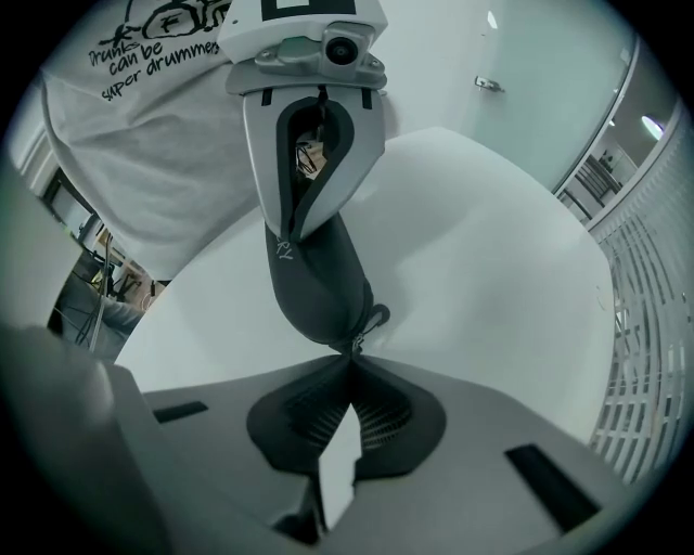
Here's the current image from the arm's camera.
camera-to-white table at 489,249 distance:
158 millimetres
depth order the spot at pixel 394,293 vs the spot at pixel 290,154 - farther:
the spot at pixel 394,293
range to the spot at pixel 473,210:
185 millimetres
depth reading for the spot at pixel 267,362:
128 millimetres
